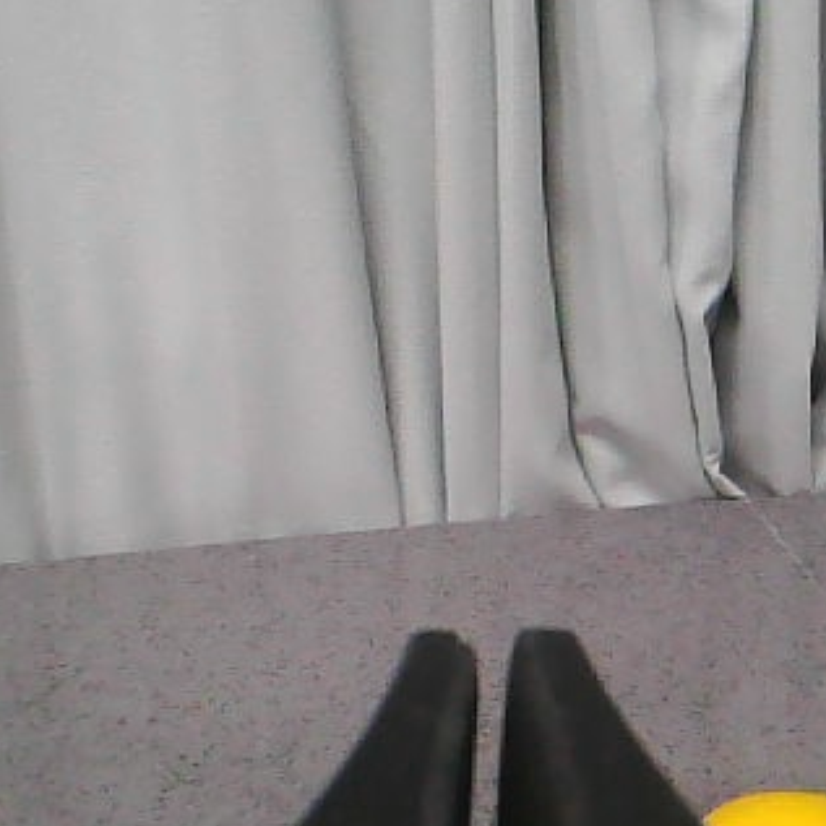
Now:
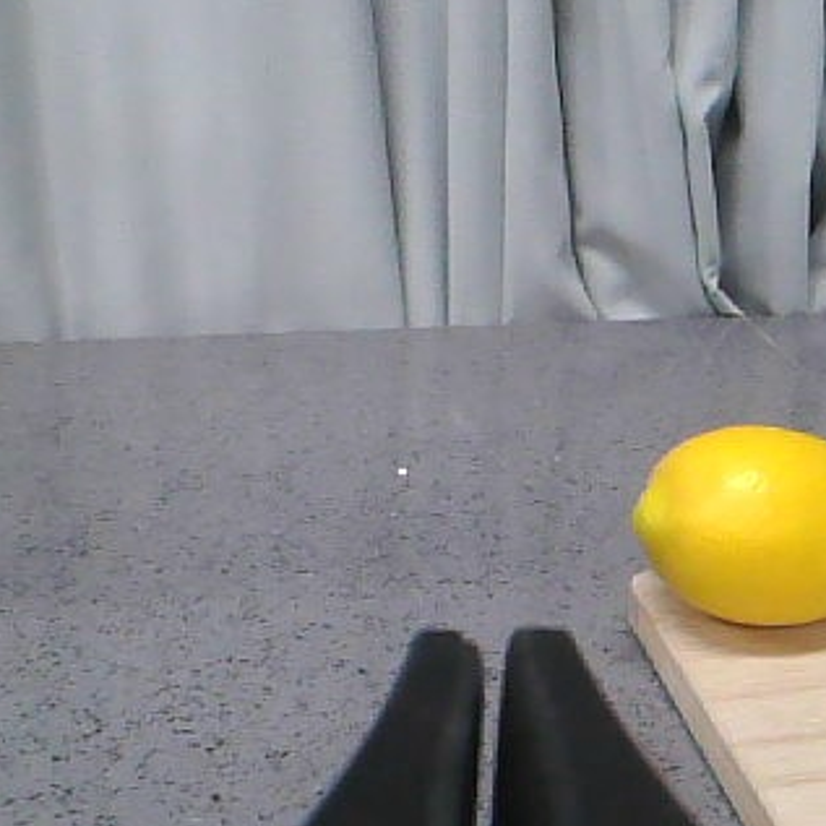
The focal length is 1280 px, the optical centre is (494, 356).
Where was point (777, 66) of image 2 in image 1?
[776, 261]
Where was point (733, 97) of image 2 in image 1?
[730, 289]
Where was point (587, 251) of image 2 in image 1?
[586, 439]
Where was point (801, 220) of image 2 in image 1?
[803, 405]
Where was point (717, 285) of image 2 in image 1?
[719, 470]
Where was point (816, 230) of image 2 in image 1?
[818, 406]
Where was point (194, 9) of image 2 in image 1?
[178, 228]
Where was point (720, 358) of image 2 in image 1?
[726, 562]
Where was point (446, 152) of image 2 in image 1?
[440, 353]
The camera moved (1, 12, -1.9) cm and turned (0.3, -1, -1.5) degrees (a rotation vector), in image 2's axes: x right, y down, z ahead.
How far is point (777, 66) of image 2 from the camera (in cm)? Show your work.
In image 1: (776, 261)
Lens distortion: small
Without the rotation = (776, 261) rotated by (-0.3, 1, 1.5) degrees = (802, 275)
Shift in y = 275 - 66 = 209 px
Pixels from centre = 275 - 356 = -81 px
Depth = (focal length * move down - pixels from centre * move ahead) / shift = (1280 * 12 - (-81) * (-1.9)) / 209 = (15360 - 153.9) / 209 = 15206.1 / 209 = 72.8 cm
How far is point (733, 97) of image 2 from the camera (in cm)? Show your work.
In image 1: (730, 289)
Lens distortion: small
Without the rotation = (730, 289) rotated by (-0.3, 1, 1.5) degrees = (755, 302)
Shift in y = 302 - 97 = 205 px
Pixels from centre = 302 - 356 = -54 px
Depth = (focal length * move down - pixels from centre * move ahead) / shift = (1280 * 12 - (-54) * (-1.9)) / 205 = (15360 - 102.6) / 205 = 15257.4 / 205 = 74.4 cm
